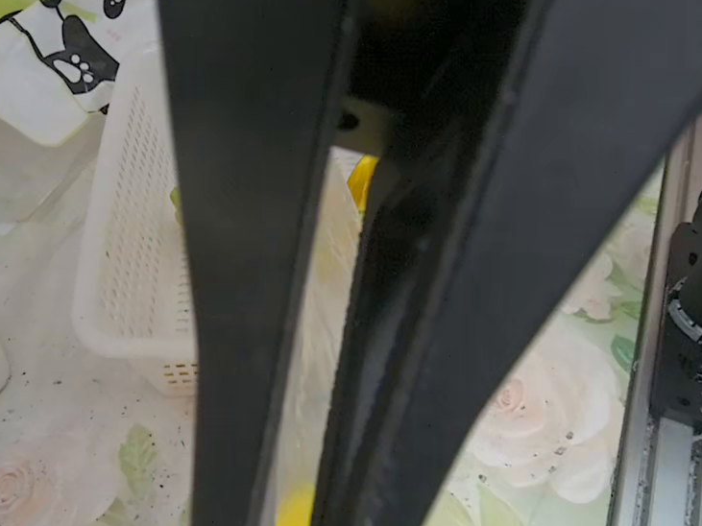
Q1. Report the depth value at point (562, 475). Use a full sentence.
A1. As far as I can tell, point (562, 475) is 45.6 cm from the camera.

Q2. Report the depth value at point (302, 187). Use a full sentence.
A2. The depth of point (302, 187) is 6.4 cm.

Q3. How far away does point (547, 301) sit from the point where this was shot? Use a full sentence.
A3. Relative to the camera, point (547, 301) sits at a depth of 6.7 cm.

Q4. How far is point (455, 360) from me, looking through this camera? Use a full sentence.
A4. The camera's distance to point (455, 360) comes out to 6.8 cm.

